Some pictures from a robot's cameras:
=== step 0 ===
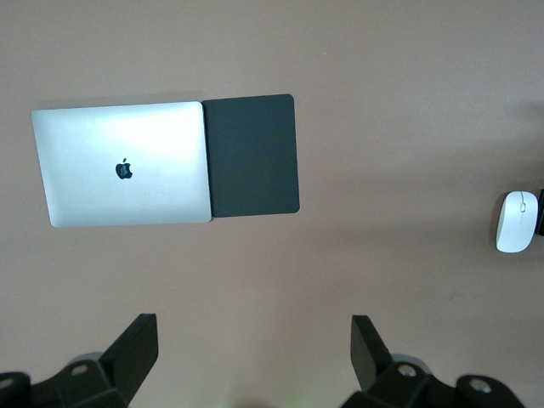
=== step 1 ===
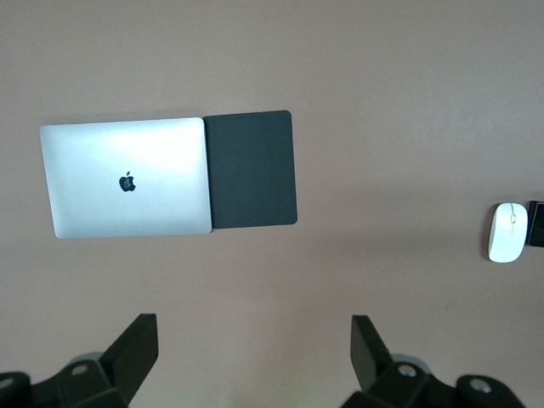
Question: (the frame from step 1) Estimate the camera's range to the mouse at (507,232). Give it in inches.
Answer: 23.3 in

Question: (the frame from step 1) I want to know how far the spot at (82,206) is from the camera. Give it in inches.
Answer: 24.4 in

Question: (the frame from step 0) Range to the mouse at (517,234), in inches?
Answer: 22.7 in

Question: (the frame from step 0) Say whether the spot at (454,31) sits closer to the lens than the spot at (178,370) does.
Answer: Yes

